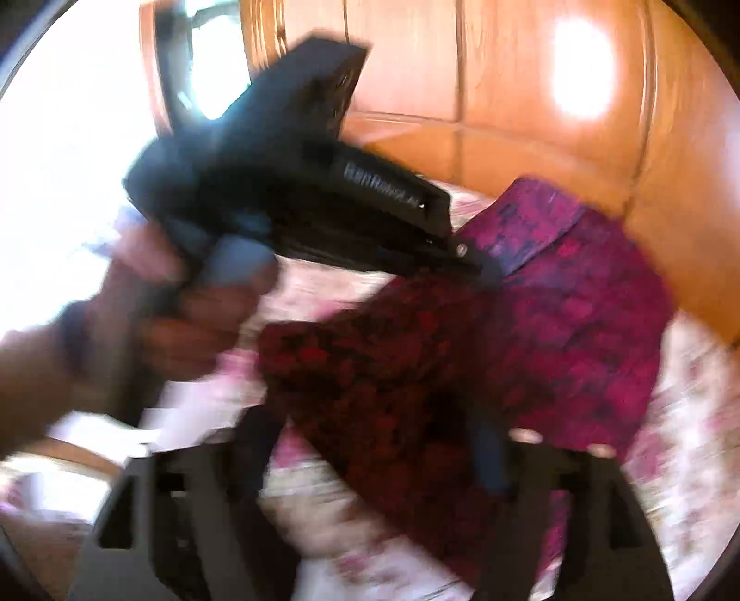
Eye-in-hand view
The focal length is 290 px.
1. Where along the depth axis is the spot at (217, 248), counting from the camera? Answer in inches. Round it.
4 inches
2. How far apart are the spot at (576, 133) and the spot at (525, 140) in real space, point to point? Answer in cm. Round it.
11 centimeters
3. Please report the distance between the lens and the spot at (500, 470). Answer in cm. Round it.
6 centimeters
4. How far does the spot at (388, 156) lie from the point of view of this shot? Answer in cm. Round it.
74 centimeters
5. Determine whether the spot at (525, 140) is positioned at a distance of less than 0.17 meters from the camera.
no
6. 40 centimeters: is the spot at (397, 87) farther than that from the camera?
yes
